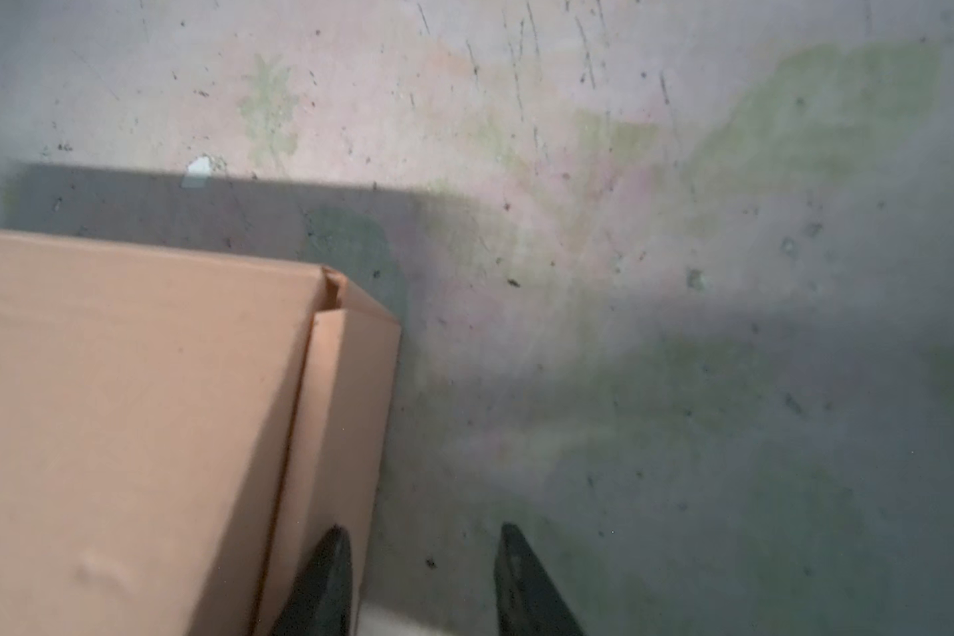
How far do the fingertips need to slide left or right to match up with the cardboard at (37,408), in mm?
About 78 mm to the left, I think.
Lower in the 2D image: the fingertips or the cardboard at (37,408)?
In the 2D image, the fingertips appear lower than the cardboard at (37,408).
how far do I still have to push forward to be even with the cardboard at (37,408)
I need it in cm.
About 1.3 cm.
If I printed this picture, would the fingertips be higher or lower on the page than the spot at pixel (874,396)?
In the picture, the fingertips appear lower than the spot at pixel (874,396).
